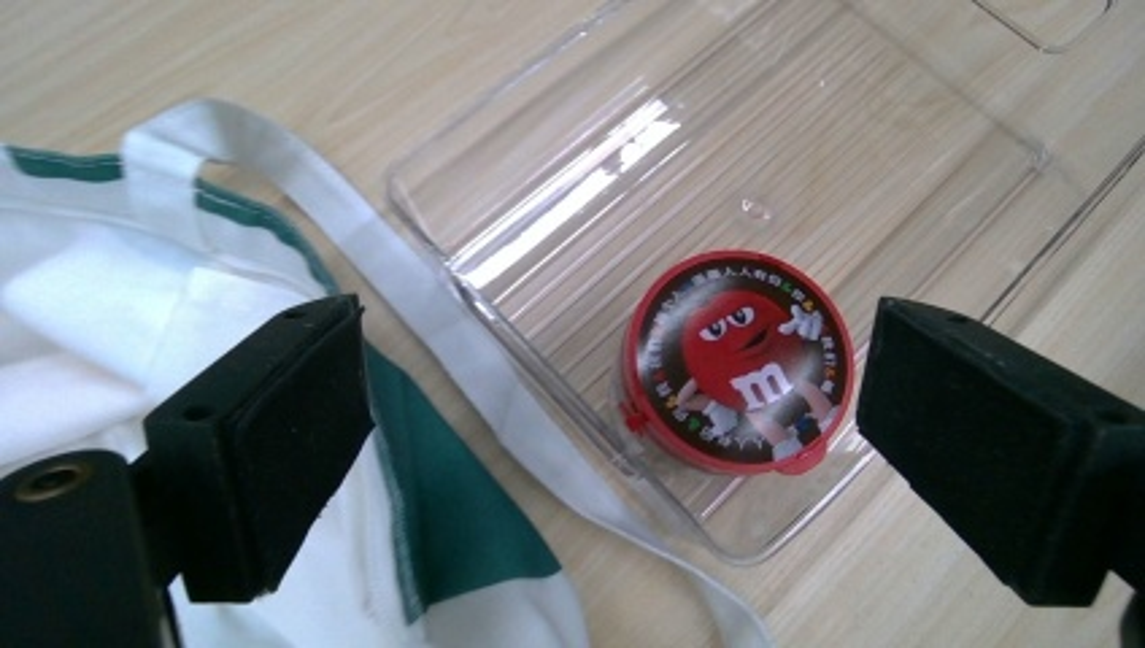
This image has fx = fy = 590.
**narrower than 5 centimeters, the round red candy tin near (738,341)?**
no

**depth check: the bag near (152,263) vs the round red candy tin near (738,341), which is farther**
the bag

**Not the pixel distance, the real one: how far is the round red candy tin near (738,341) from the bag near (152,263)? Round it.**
20 centimeters

